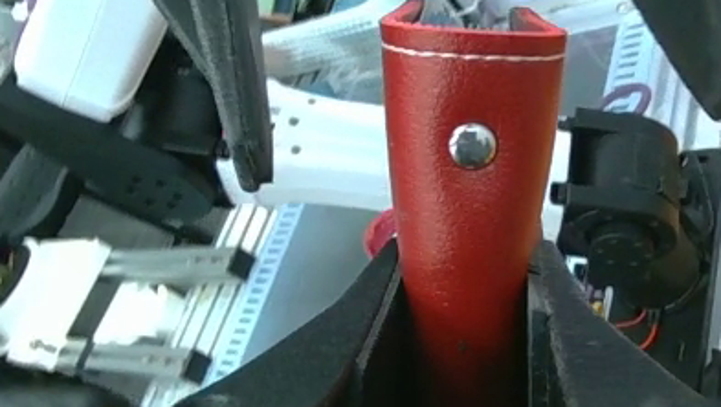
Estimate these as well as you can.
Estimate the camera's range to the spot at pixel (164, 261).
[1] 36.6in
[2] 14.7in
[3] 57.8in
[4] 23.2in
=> 1
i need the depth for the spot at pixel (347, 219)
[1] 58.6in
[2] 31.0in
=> 2
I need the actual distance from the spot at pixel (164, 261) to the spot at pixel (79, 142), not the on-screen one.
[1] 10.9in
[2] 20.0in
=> 2
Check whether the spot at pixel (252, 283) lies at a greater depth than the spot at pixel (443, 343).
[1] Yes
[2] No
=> 1
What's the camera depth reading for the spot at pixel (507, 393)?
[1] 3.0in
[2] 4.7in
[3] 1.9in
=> 2
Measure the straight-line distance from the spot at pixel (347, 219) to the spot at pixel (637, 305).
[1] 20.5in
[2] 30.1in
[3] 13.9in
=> 3
